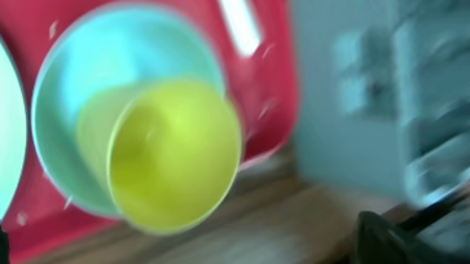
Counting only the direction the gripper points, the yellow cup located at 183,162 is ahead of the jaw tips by 124 mm.
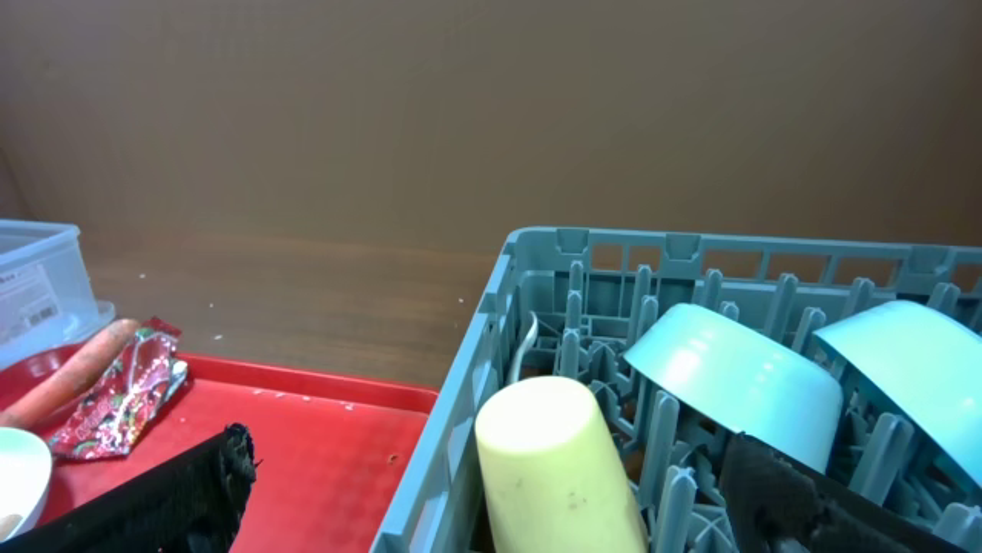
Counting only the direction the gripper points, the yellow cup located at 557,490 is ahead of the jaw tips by 78 mm.
